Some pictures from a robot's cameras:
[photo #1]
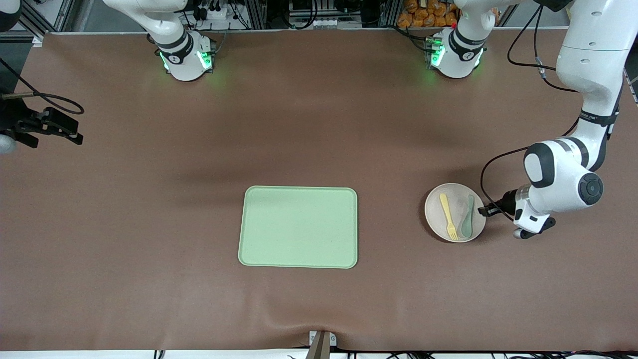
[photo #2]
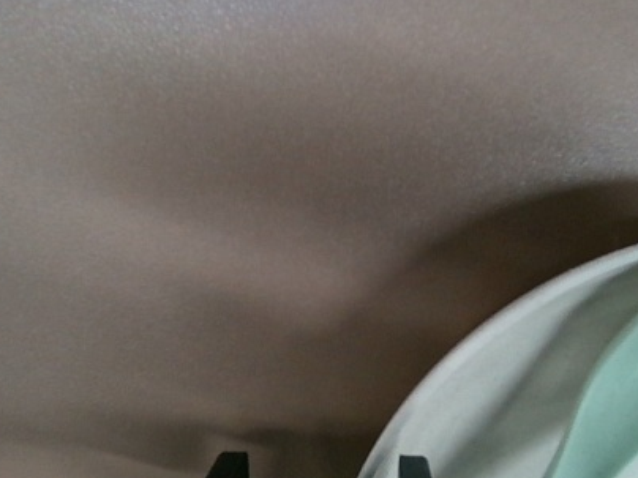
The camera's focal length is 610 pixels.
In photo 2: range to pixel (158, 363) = 16.0 cm
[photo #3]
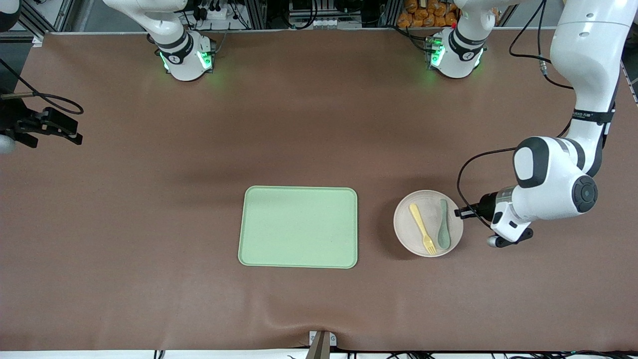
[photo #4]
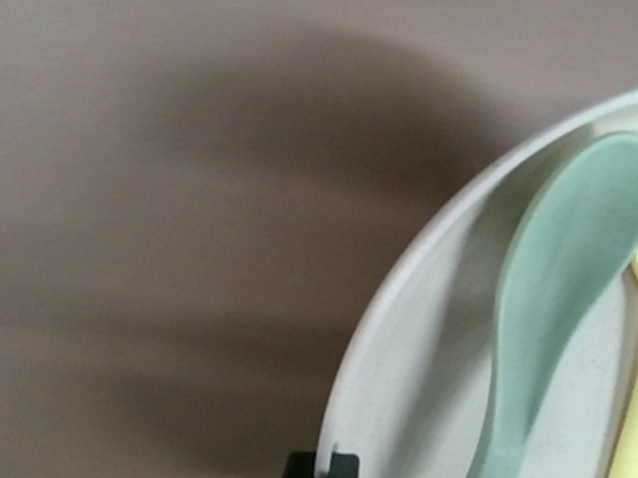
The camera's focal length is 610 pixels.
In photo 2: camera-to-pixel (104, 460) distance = 16.7 cm
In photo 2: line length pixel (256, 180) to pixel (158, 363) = 5.5 cm
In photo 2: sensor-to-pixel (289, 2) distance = 13.9 cm
